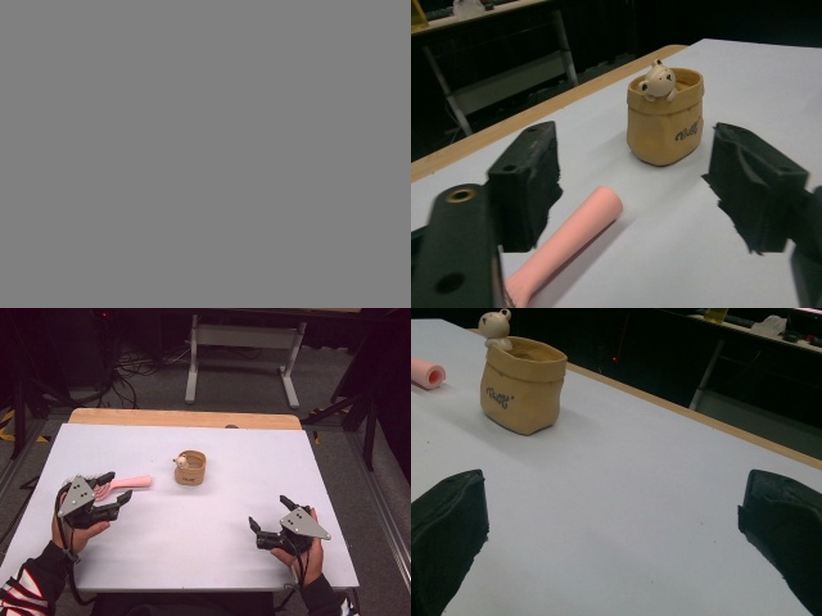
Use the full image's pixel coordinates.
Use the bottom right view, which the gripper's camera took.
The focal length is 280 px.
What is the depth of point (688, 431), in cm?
37.2
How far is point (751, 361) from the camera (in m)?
1.454
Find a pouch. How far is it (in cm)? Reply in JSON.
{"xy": [523, 385], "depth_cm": 25.3}
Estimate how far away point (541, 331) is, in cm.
144.6
